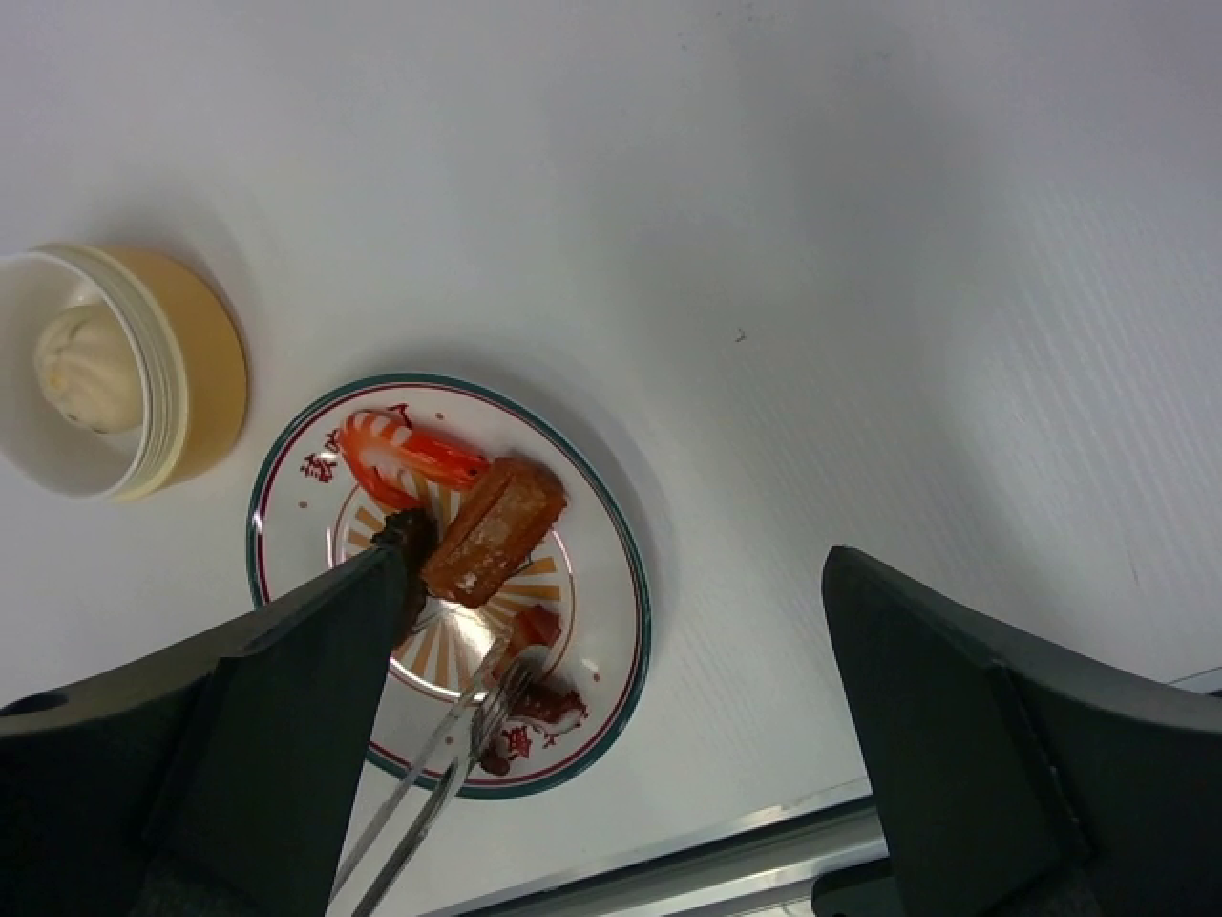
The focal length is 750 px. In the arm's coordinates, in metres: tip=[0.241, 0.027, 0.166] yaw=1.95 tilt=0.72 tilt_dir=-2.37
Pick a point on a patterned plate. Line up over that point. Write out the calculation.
Patterned plate: pixel (312, 516)
Where the gripper would land: (741, 431)
Gap right in the image: about -0.202 m
Gap up in the image: about -0.048 m
Image right, in the arm's axes = (cos(yaw), sin(yaw)) = (cos(1.95), sin(1.95)) = (-0.370, 0.929)
Image up, in the arm's axes = (-sin(yaw), cos(yaw)) = (-0.929, -0.370)
Move = gap right * image right + gap up * image up = -0.202 * (-0.370, 0.929) + (-0.048) * (-0.929, -0.370) = (0.119, -0.170) m
New position = tip + move = (0.241, 0.027) + (0.119, -0.170) = (0.360, -0.143) m
Distance to move = sqrt(0.119^2 + (-0.170)^2) = 0.208 m
Lined up before the move (within 0.02 m)? 0.208 >= 0.02, so no
